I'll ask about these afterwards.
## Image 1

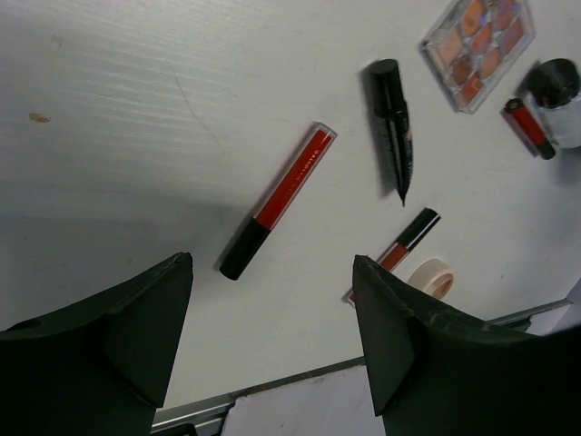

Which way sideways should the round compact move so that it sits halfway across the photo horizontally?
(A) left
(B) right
A
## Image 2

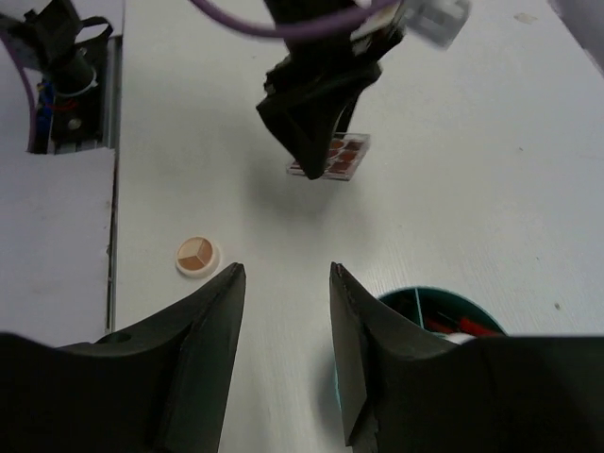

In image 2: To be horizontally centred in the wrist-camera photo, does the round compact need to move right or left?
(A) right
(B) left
A
